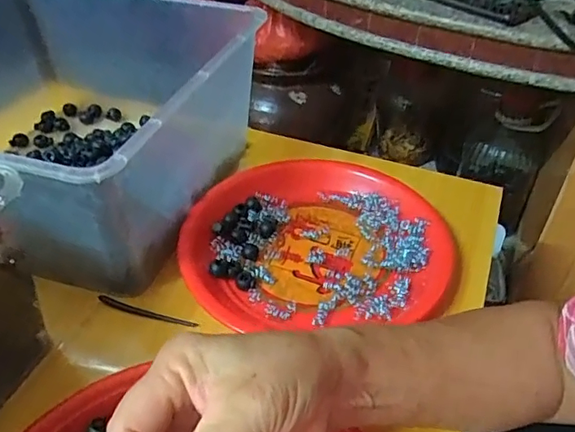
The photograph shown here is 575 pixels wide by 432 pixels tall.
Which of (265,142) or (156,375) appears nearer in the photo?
(156,375)

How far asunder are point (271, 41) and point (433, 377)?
90.0 centimetres

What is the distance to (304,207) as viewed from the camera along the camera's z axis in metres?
0.512

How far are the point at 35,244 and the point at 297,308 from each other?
0.684ft

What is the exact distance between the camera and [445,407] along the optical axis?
0.286 metres

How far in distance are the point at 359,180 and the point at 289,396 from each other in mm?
339

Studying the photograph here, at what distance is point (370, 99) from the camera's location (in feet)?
4.482

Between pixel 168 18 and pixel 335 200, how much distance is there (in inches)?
10.18

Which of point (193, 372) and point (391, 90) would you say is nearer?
point (193, 372)

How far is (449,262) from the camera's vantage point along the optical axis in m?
0.433

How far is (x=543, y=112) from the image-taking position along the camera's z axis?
0.990 meters

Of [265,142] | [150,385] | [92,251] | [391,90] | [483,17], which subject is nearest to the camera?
[150,385]

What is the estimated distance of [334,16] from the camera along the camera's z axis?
0.764m

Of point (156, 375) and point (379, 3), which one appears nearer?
point (156, 375)

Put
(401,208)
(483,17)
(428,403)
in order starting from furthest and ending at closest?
(483,17) > (401,208) > (428,403)

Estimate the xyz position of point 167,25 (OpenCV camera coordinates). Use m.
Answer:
(-0.127, -0.202, 0.568)

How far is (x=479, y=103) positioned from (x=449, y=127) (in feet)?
0.569

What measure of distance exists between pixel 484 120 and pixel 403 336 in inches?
46.30

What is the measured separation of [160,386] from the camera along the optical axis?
8.48 inches

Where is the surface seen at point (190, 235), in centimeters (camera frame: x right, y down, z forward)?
(-8.5, 1.7, 45.6)

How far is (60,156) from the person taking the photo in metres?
0.547

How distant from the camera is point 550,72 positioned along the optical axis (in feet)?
2.132

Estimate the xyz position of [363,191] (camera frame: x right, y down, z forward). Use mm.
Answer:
(77, -25, 514)
